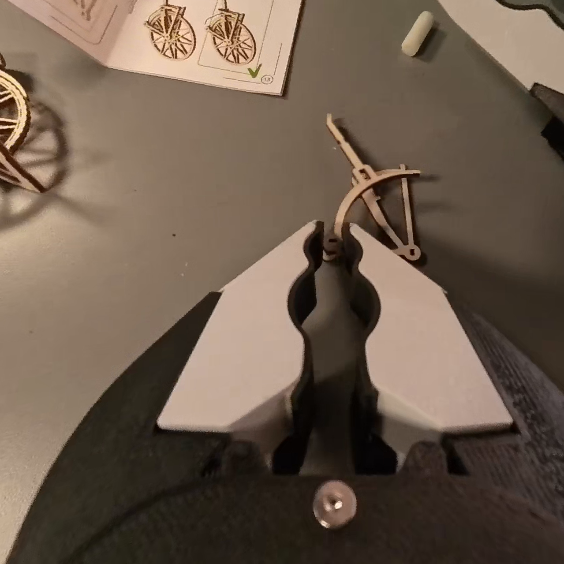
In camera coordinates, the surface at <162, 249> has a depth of 161 mm.
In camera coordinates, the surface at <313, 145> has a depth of 172 mm.
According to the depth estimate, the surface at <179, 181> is 169 mm from the camera.
